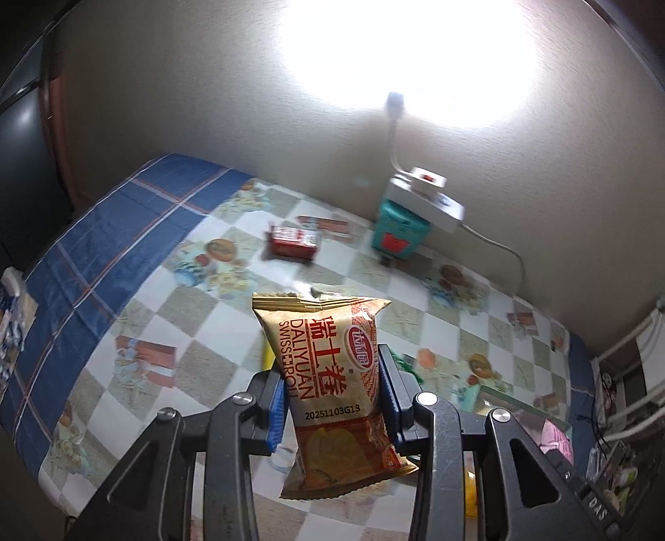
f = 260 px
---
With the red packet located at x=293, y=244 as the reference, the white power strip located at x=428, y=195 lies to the right in the picture.
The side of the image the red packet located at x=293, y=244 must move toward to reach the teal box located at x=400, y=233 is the right.
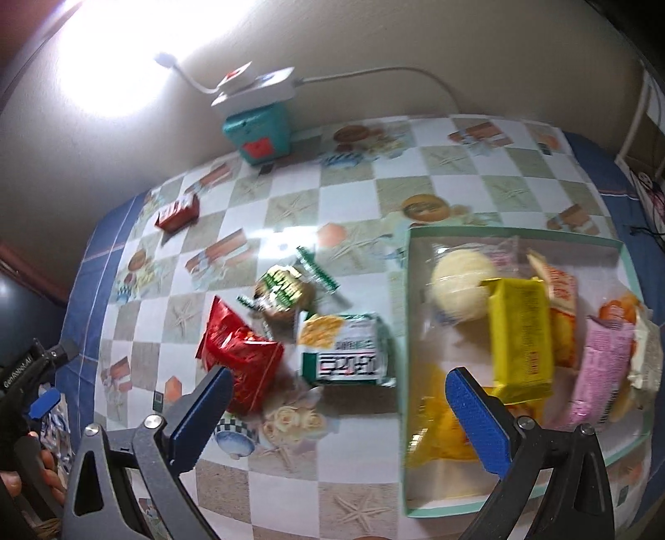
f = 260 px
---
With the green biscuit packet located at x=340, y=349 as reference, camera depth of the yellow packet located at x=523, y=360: closer.
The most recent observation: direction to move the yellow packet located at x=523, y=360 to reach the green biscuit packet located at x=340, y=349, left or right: left
